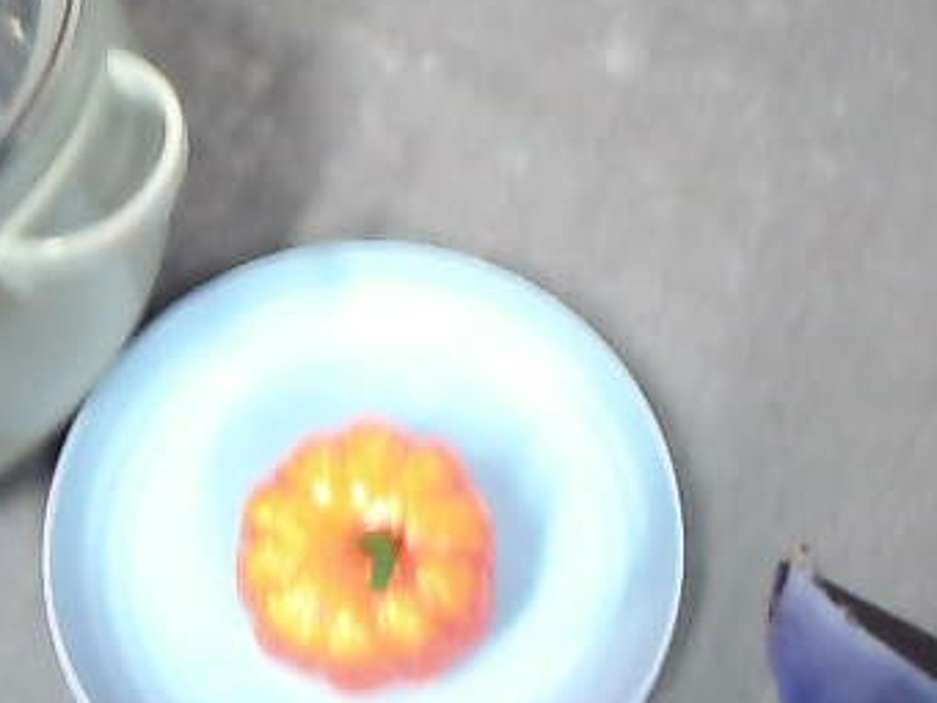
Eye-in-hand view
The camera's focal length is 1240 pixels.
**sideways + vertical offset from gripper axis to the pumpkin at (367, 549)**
Go 8mm right and 105mm down.

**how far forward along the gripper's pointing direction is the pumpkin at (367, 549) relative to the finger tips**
189mm.

